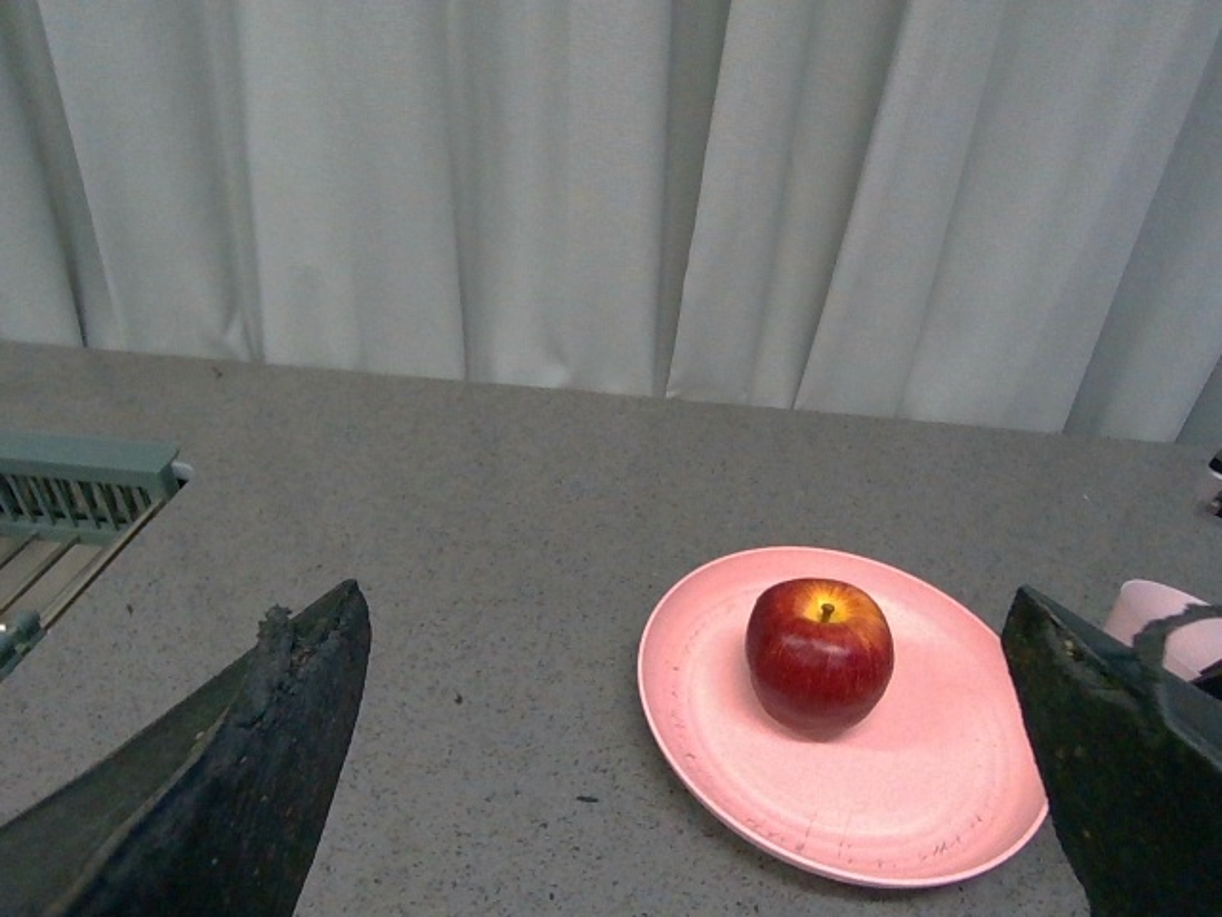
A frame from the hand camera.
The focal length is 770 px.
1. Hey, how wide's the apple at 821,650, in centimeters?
I'd say 7.3 centimeters.
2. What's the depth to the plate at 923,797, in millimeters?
It's 394 millimeters away.
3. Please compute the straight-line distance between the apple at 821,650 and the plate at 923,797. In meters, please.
About 0.098 meters.
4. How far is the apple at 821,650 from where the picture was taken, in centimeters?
38.3 centimeters, roughly.
